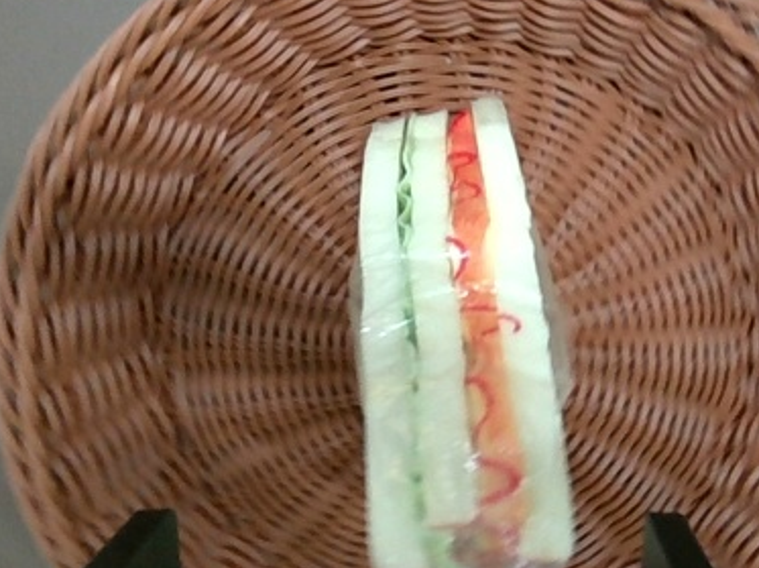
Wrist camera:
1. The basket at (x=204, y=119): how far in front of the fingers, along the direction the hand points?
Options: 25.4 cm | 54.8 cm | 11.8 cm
11.8 cm
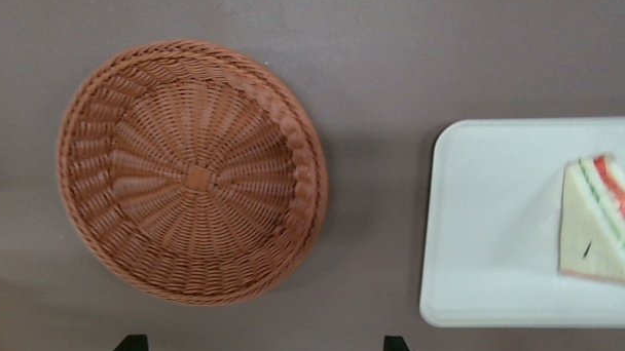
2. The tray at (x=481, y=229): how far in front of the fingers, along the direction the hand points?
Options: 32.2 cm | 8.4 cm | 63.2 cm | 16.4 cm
32.2 cm
